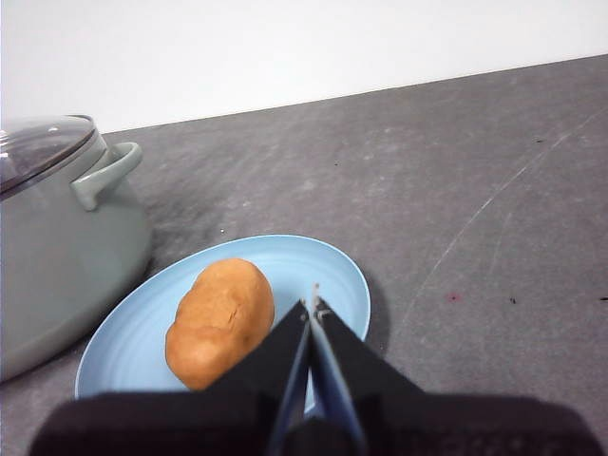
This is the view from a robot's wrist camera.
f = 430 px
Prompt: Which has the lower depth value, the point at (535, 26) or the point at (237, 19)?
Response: the point at (535, 26)

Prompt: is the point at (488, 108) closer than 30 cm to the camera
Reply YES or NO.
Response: NO

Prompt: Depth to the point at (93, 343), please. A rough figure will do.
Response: about 30 cm

